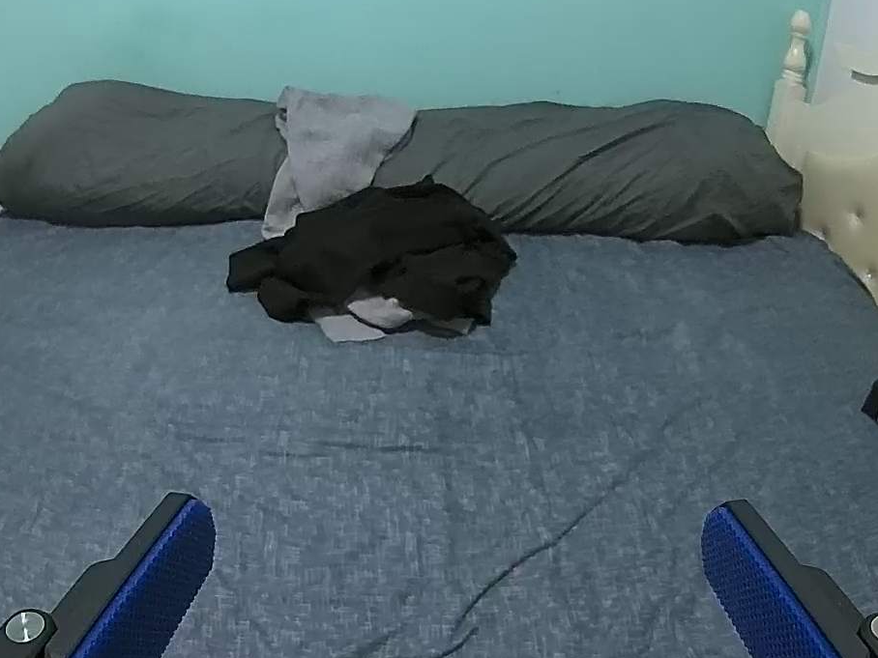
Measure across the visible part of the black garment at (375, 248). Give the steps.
True size ≈ 46.0 cm
Edges: (249, 247), (513, 251)
Apparent size = √((513 − 249)² + (251 − 247)²) = 264 px
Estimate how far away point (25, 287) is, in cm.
83.2
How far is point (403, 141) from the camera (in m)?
1.173
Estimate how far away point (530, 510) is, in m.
0.613
